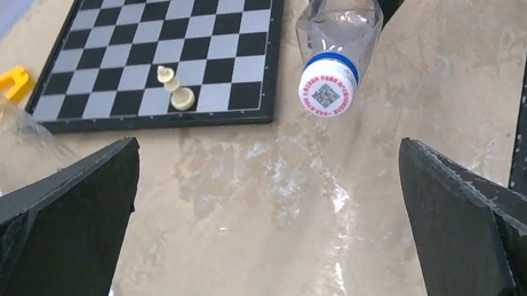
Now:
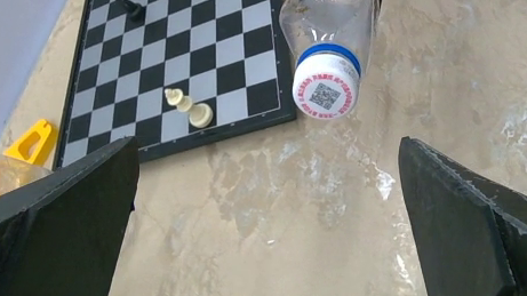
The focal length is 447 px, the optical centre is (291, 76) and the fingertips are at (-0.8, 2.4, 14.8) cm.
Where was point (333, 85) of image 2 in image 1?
[335, 87]
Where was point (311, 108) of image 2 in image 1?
[311, 103]
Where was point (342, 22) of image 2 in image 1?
[350, 39]
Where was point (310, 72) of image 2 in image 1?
[319, 72]
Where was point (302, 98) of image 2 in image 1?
[306, 93]
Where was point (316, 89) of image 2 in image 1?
[320, 88]
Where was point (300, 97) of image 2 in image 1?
[304, 92]
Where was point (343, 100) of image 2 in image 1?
[340, 102]
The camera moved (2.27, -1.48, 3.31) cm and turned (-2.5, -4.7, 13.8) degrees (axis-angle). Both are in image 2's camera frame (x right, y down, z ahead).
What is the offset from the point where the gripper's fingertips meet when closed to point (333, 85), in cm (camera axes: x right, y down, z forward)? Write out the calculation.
Match in image 1: (335, 87)
Lens distortion: small
With the camera's turn undone = (335, 87) rotated by (2.5, 4.7, -13.8) degrees = (371, 52)
Disparity in x = 371 − 333 = 38 px
Pixels from centre = 371 − 291 = 80 px
Depth = (focal length × move right − pixels from centre × move ahead) / disparity = (447 × 2.27 − 80 × 3.31) / 38 = (1014.69 − 264.8) / 38 = 749.89 / 38 = 19.7 cm
Right of the camera = (x − centre x) × depth / focal length = (333 − 291) × 19.7 / 447 = 1.9 cm
Down from the camera = (y − centre y) × depth / focal length = (85 − 76) × 19.7 / 447 = 0.4 cm
Offset = (right, down, depth) − fingertips = (1.9, 0.4, 19.7) − (-0.8, 2.4, 14.8) = (2.7, -2.0, 4.9) cm
Is that point where the fingertips would close? no
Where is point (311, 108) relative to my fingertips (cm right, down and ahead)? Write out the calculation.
Match in image 1: (311, 103)
Lens distortion: small
With the camera's turn undone = (311, 103) rotated by (2.5, 4.7, -13.8) degrees = (351, 74)
Disparity in x = 351 − 311 = 40 px
Pixels from centre = 351 − 291 = 60 px
Depth = (focal length × move right − pixels from centre × move ahead) / disparity = (447 × 2.27 − 60 × 3.31) / 40 = (1014.69 − 198.6) / 40 = 816.09 / 40 = 20.4 cm
Right of the camera = (x − centre x) × depth / focal length = (311 − 291) × 20.4 / 447 = 0.9 cm
Down from the camera = (y − centre y) × depth / focal length = (108 − 76) × 20.4 / 447 = 1.5 cm
Offset = (right, down, depth) − fingertips = (0.9, 1.5, 20.4) − (-0.8, 2.4, 14.8) = (1.7, -0.9, 5.6) cm
Is that point where the fingertips would close? no
